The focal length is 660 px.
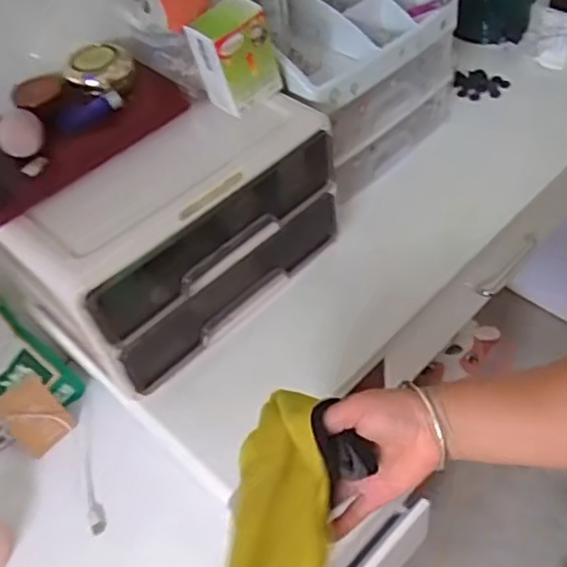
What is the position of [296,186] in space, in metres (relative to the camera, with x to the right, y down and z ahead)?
(0.015, -0.106, 0.719)

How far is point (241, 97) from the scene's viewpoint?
0.691 metres

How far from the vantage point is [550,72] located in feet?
3.276

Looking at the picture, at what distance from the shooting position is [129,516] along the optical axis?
90.1cm

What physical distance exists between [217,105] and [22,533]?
0.606 metres

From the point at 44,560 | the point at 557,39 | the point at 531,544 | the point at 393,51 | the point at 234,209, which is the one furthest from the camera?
the point at 531,544

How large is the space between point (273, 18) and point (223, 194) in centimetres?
30.5

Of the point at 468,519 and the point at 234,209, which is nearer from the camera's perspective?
the point at 234,209

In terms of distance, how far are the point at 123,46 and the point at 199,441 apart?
1.421ft

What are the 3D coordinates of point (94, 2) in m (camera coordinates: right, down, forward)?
(-0.191, -0.285, 0.680)

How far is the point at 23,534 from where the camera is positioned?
87.8 cm

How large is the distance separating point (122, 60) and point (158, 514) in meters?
0.584

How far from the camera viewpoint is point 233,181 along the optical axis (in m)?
0.648

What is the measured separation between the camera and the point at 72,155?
67.2 cm

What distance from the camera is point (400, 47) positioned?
77.4cm

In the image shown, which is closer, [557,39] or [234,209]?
[234,209]

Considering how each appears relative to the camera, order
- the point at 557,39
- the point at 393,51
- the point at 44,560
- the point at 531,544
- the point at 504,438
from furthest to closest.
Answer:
1. the point at 531,544
2. the point at 557,39
3. the point at 44,560
4. the point at 393,51
5. the point at 504,438

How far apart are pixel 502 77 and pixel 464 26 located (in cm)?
12.5

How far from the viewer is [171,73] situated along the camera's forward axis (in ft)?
2.440

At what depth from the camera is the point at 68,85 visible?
2.270ft

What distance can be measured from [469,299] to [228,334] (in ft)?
1.062

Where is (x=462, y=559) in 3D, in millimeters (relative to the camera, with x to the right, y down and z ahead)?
(348, 537, 1253)

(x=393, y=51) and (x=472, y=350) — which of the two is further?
(x=472, y=350)
